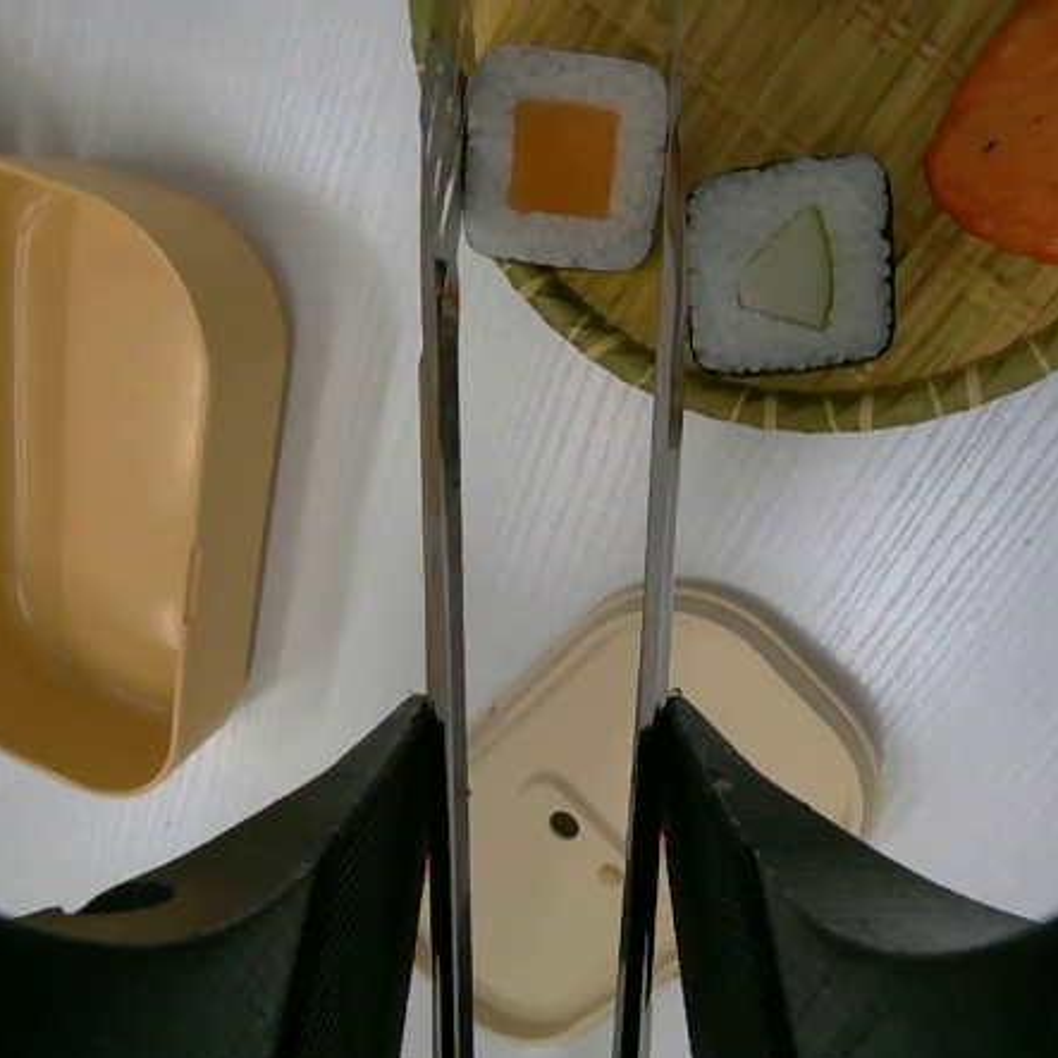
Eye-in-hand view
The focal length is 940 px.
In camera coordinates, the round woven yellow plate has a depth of 20 cm.
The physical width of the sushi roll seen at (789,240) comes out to 4 cm.
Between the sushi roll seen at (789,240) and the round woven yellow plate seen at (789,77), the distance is 4 cm.
